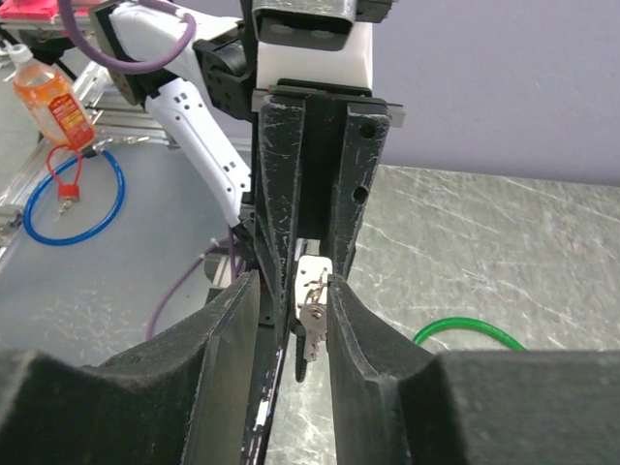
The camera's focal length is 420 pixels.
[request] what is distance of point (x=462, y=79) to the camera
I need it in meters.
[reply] 0.677 m
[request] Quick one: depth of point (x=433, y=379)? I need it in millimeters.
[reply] 37 mm
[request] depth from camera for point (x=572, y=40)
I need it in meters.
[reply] 0.601 m
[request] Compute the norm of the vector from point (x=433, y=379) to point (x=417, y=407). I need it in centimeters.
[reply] 0.7 cm
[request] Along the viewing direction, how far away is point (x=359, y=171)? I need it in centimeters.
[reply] 21.2 cm
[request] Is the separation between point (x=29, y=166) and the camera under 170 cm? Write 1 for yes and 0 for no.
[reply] 1
